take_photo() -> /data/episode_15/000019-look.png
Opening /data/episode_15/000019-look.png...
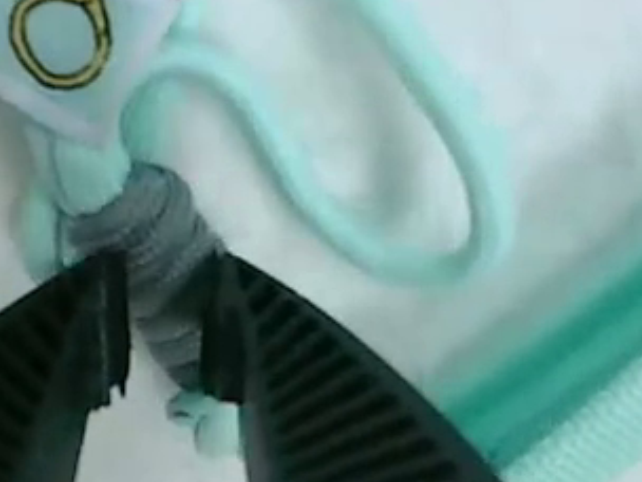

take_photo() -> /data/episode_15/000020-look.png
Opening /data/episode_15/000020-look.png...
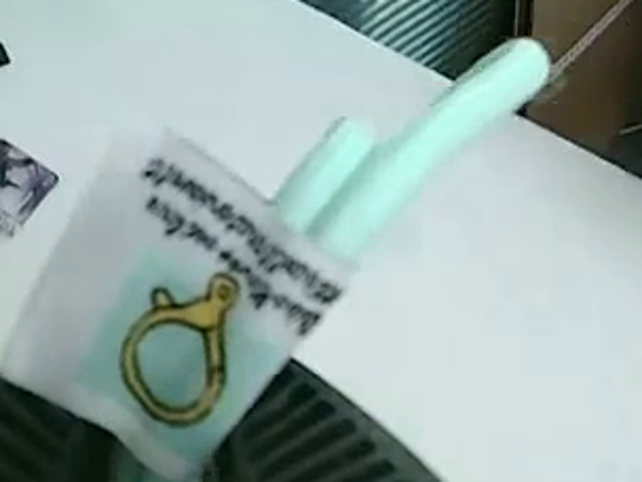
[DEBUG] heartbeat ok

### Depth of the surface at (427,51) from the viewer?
Roughly 1.338 meters.

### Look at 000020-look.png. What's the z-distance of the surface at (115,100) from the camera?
Roughly 0.593 meters.

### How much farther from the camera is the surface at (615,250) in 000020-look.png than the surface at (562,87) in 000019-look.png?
0.390 meters.

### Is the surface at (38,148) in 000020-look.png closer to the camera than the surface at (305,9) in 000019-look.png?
No.

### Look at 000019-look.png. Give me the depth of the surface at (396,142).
Roughly 0.130 meters.

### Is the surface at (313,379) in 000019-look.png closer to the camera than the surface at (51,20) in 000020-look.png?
Yes.

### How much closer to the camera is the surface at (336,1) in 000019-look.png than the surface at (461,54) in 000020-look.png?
1.289 meters.

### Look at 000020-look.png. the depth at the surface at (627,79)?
Roughly 1.538 meters.

